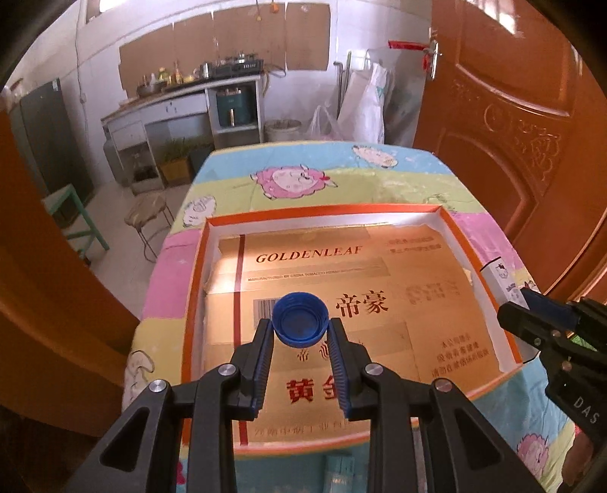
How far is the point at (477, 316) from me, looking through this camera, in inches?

7.7 inches

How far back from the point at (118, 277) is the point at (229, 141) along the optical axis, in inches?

16.5 inches

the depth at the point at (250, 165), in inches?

15.6 inches

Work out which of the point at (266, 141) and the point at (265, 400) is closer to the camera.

The point at (265, 400)

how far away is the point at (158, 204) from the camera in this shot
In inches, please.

38.3 inches

